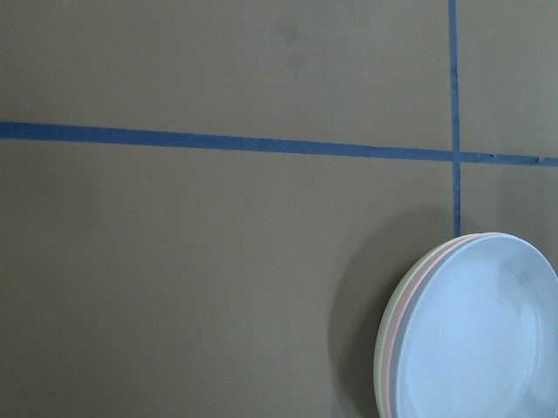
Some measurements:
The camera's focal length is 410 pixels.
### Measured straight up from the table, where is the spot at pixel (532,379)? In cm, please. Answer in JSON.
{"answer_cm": 2.3}

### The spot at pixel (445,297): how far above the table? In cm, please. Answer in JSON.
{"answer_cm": 1.7}

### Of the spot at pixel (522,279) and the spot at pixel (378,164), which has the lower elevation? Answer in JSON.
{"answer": "spot at pixel (378,164)"}

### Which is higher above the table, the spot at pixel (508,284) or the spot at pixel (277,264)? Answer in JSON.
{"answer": "spot at pixel (508,284)"}

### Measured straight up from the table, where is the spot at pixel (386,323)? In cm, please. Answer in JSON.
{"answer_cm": 2.4}

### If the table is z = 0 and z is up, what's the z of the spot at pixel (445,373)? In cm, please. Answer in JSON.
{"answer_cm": 1.5}

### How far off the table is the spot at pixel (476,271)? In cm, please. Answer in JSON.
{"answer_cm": 2.1}

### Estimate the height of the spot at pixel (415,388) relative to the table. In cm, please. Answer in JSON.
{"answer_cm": 1.5}

